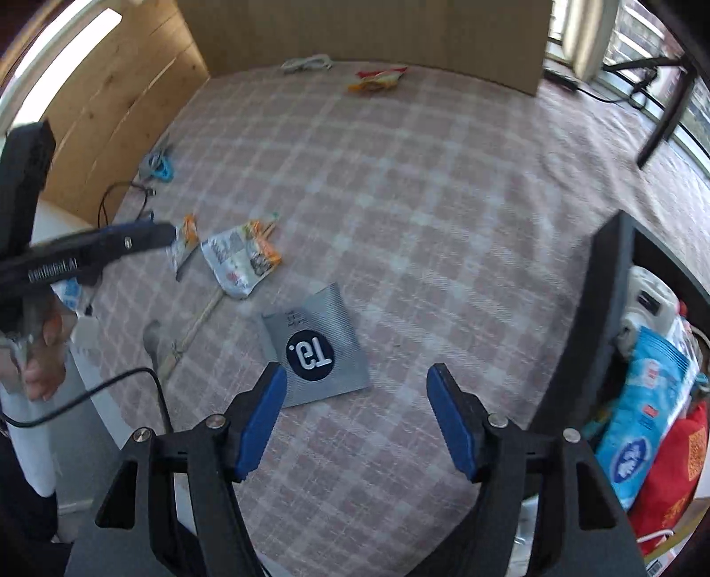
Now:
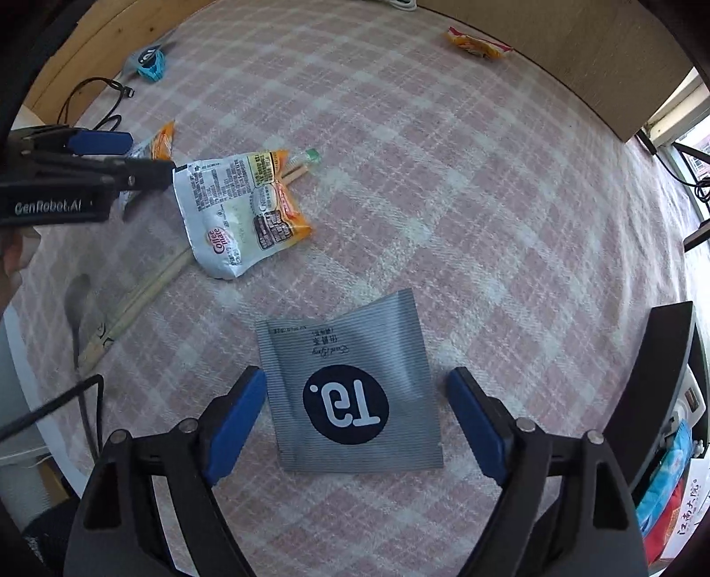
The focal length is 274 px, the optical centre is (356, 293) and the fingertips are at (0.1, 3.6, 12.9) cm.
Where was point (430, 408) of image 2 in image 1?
[357, 349]
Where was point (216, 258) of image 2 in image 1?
[235, 288]
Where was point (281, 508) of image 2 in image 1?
[292, 441]
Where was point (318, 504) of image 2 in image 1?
[314, 433]
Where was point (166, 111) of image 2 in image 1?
[185, 204]
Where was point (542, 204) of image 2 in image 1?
[435, 190]
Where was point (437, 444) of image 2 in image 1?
[366, 369]
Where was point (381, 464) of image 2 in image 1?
[337, 388]
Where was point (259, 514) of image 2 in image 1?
[279, 450]
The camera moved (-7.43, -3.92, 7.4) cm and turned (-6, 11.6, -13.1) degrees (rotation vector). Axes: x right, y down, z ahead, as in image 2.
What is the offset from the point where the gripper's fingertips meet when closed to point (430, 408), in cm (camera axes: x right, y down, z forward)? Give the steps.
Match in image 1: (357, 349)
Lens distortion: small
Corrected for the turn = (357, 349) rotated by (6, -11.6, 13.1) degrees = (292, 313)
Shift in x = 292 - 430 = -138 px
Pixels from centre = 292 - 356 = -64 px
Depth = (focal length * move right - pixels from centre * move ahead) / shift = (274 * (-7.43) - (-64) * 7.4) / (-138) = (-2035.82 - (-473.6)) / (-138) = -1562.22 / (-138) = 11.3 cm
Right of the camera ≈ 3.4 cm
Down from the camera ≈ 5.2 cm
From the fingertips = (right, down, depth) - fingertips = (3.4, 5.2, 11.3) - (0.1, 3.6, 12.9) = (3.3, 1.6, -1.6) cm
Would closing now pinch that exact spot? maybe
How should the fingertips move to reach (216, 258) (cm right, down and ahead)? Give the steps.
Match in image 1: (235, 288)
Lens distortion: noticeable, but triangulation still works here
Corrected for the turn = (235, 288) rotated by (6, -11.6, 13.1) degrees = (168, 219)
Shift in x = 168 - 216 = -48 px
Pixels from centre = 168 - 356 = -188 px
Depth = (focal length * move right - pixels from centre * move ahead) / shift = (274 * (-7.43) - (-188) * 7.4) / (-48) = (-2035.82 - (-1391.2)) / (-48) = -644.62 / (-48) = 13.4 cm
Right of the camera ≈ -7.6 cm
Down from the camera ≈ -1.9 cm
From the fingertips = (right, down, depth) - fingertips = (-7.6, -1.9, 13.4) - (0.1, 3.6, 12.9) = (-7.7, -5.5, 0.5) cm
Would closing now pinch that exact spot? no
